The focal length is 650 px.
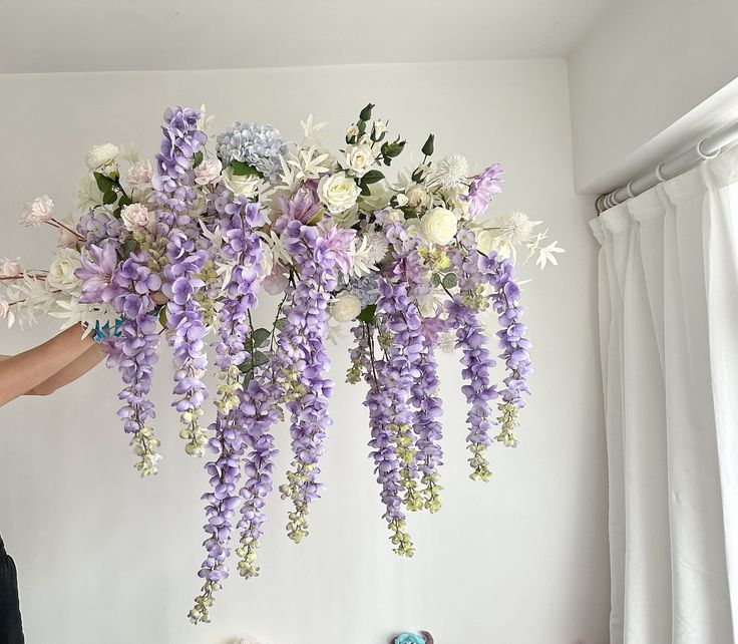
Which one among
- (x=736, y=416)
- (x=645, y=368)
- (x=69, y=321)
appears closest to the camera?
(x=69, y=321)

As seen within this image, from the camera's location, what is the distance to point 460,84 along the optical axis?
229 cm

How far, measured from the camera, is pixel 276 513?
84.4 inches

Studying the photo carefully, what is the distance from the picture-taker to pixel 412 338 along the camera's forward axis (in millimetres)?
1166

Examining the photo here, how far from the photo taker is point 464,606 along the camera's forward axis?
2158 millimetres

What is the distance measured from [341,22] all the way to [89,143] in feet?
3.17

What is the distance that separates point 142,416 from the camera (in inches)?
40.9

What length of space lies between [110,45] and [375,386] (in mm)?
1590

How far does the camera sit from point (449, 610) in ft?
7.07

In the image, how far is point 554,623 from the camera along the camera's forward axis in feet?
7.09

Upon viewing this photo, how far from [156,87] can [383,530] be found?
1.71m

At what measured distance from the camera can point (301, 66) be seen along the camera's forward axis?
2281 millimetres

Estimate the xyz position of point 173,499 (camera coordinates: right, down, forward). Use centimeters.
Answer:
(-64, 58, 214)

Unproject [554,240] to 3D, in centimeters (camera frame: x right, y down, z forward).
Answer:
(64, -28, 224)

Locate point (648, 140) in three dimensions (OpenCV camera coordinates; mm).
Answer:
(783, -507, 1819)

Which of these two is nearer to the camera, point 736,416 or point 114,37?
point 736,416

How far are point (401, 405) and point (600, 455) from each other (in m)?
1.30

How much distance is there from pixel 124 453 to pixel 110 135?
109 cm

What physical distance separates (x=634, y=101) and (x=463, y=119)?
59cm

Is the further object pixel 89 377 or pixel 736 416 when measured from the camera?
pixel 89 377

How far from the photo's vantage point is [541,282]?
2244mm

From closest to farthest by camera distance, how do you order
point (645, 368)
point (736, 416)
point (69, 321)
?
point (69, 321) < point (736, 416) < point (645, 368)
